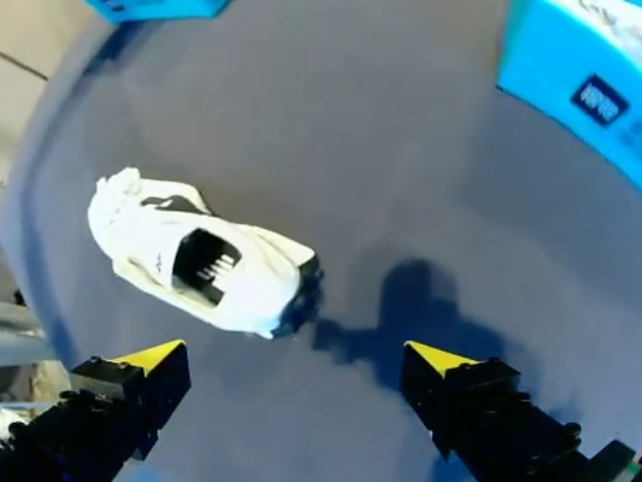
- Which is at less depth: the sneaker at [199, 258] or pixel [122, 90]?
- the sneaker at [199, 258]
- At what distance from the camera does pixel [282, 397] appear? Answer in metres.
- about 0.270 m
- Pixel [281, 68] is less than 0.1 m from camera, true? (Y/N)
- N
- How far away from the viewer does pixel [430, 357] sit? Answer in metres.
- about 0.092 m
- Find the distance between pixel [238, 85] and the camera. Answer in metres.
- about 0.320 m
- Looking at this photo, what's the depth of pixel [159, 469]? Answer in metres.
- about 0.286 m
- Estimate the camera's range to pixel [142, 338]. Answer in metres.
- about 0.310 m
